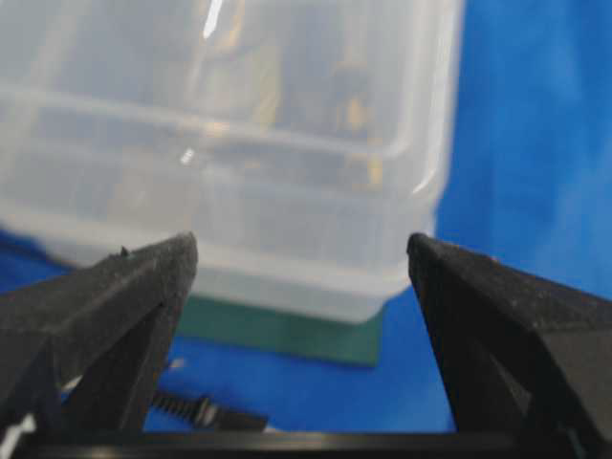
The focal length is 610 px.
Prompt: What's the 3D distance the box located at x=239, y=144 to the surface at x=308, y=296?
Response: 11.8cm.

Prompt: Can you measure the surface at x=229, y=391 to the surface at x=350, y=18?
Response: 24.1cm.

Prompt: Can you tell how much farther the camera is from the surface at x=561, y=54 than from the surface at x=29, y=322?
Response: 28.6cm.

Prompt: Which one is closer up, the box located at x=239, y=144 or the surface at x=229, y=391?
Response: The surface at x=229, y=391.

